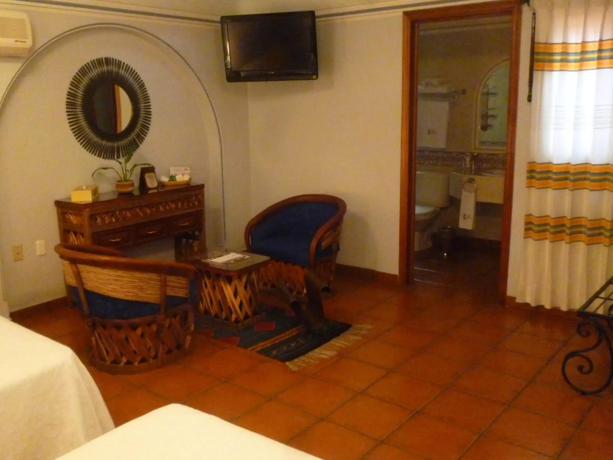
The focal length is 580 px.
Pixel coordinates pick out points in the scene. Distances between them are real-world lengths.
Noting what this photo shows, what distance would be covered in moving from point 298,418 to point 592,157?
2581 mm

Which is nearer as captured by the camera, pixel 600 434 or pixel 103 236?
pixel 600 434

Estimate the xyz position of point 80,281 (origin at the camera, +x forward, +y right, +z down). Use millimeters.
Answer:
(3274, -1279, 291)

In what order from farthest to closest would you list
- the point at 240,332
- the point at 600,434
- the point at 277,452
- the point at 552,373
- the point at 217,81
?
the point at 217,81, the point at 240,332, the point at 552,373, the point at 600,434, the point at 277,452

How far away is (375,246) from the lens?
5.15m

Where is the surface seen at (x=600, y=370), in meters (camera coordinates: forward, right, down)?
(3.41, 1.70, 0.81)

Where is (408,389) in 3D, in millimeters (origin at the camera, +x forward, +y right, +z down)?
(3218, 559, 877)

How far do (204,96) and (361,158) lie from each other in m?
1.56

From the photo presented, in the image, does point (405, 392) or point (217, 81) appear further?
point (217, 81)

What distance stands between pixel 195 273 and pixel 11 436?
1.61 m

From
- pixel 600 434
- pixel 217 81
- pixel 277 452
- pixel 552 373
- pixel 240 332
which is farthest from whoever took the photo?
pixel 217 81

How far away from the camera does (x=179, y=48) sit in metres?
5.00

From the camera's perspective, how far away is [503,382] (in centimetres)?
330

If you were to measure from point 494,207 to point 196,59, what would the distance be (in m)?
3.29

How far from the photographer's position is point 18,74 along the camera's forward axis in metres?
3.94

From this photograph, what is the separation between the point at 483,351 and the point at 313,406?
4.17 feet

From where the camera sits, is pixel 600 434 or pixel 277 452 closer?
pixel 277 452

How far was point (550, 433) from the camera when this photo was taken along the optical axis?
280 cm

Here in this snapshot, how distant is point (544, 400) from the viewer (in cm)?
310

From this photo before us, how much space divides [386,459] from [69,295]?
2.80 meters

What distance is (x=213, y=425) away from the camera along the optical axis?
5.67 ft

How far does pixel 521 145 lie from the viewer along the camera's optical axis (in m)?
4.22

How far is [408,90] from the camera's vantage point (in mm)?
4711
